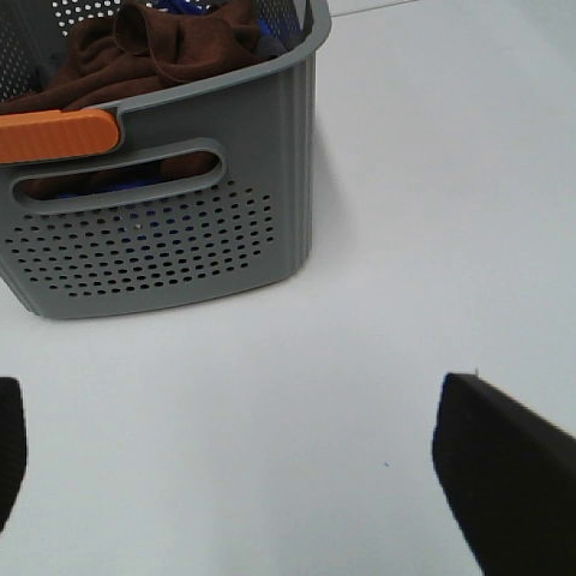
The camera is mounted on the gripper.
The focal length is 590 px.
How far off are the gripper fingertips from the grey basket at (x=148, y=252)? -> About 0.274 meters.
